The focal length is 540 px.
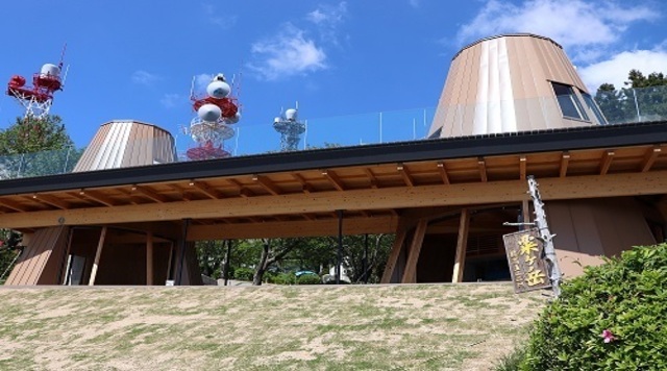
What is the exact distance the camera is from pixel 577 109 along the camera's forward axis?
15.3 meters

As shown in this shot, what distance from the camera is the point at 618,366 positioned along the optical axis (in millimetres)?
3713

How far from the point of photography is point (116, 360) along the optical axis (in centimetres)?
834

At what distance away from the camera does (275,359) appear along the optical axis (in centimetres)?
758

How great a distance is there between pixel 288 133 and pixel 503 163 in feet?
20.7

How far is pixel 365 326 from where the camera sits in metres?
8.82

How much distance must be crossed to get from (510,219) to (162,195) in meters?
11.1

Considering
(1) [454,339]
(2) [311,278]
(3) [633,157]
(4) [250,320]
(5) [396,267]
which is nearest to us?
(1) [454,339]

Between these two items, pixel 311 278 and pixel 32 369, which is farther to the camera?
pixel 311 278

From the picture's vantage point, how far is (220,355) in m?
8.02

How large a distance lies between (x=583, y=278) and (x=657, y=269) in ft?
1.96

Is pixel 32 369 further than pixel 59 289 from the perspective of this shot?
No

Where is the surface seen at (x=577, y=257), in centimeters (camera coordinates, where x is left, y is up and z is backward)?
(-572, -170, -1255)

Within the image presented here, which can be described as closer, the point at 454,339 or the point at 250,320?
the point at 454,339

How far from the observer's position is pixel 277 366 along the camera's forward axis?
7242mm

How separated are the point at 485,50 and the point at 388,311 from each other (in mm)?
11083

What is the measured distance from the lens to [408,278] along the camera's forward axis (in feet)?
49.6

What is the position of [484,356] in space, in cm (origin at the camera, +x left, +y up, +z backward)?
(-195, -222, -695)

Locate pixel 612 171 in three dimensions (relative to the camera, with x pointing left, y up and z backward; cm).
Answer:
(-701, 35, -1349)

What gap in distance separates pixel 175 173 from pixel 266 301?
594 cm

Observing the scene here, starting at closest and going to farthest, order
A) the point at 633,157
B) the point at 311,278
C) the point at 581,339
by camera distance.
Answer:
the point at 581,339
the point at 633,157
the point at 311,278

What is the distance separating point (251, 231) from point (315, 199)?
6.14 m

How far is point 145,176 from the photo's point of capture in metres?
15.9
